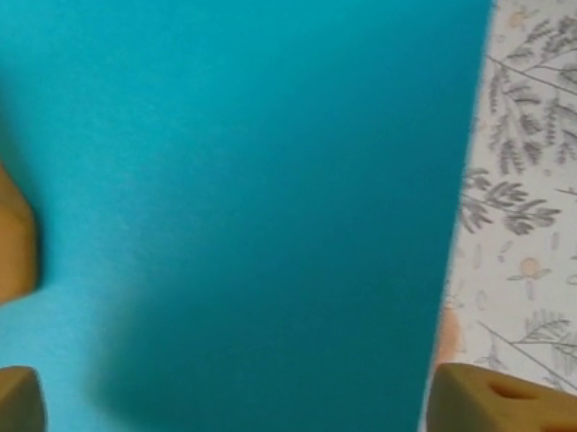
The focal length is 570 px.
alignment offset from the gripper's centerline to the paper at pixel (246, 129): 0.1 cm right, then 4.2 cm up
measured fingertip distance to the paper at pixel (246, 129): 4.4 cm
